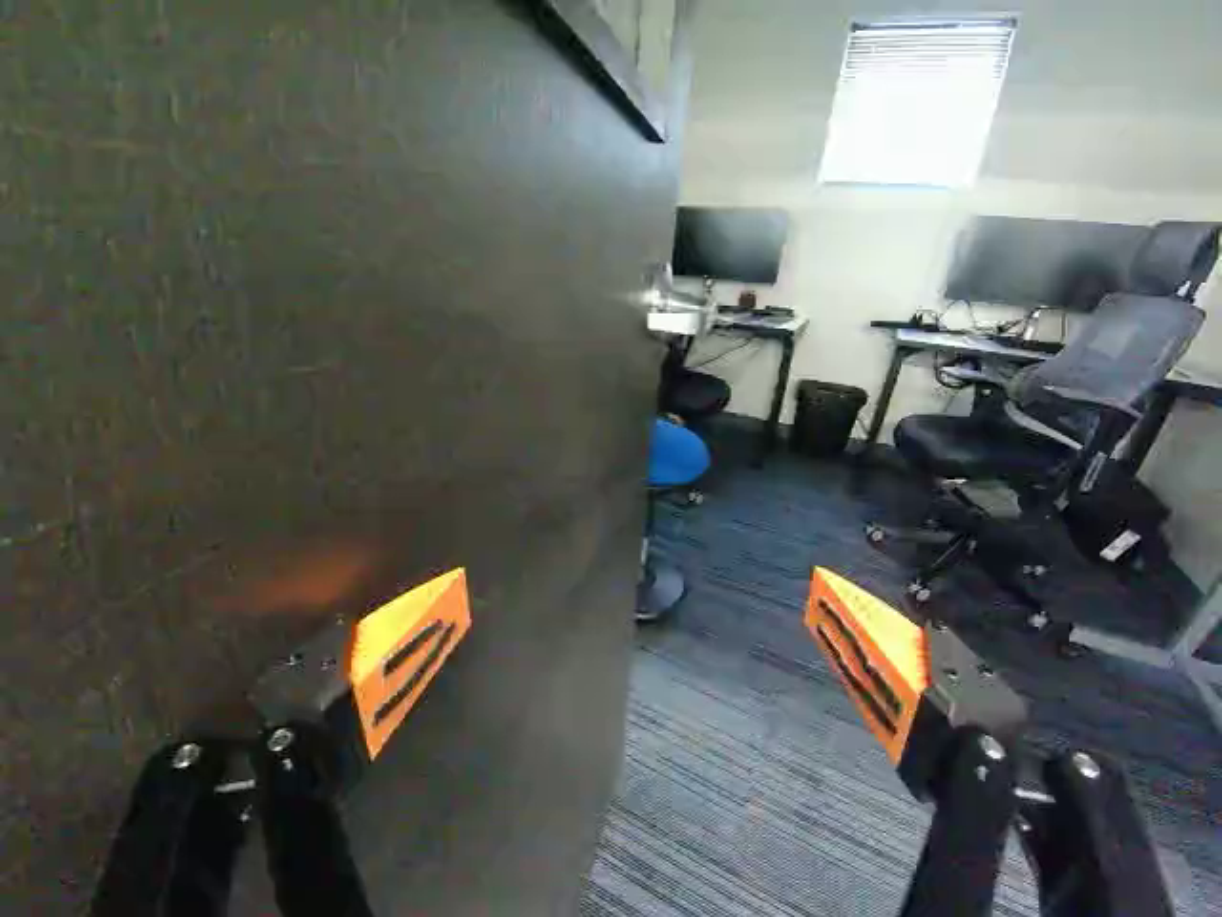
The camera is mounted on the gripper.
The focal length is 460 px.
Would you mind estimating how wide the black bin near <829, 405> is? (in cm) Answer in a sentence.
The width across the black bin near <829, 405> works out to 31 cm.

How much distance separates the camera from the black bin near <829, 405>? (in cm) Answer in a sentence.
The black bin near <829, 405> sits 256 cm from the camera.

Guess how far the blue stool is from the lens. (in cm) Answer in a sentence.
The distance from the camera to the blue stool is 120 cm.

